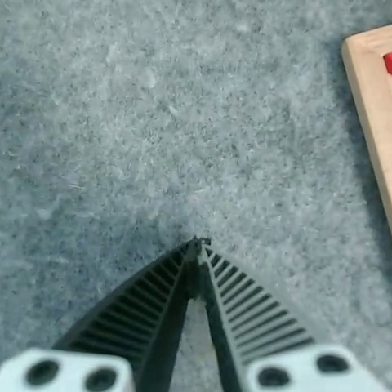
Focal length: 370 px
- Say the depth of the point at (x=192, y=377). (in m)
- 0.132 meters
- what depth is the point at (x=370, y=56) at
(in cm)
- 12.5 centimeters
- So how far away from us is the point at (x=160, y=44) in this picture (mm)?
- 147 millimeters
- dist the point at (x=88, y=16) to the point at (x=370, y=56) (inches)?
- 4.3 inches
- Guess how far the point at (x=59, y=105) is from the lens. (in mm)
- 151 millimeters
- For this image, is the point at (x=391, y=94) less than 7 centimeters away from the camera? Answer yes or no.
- no
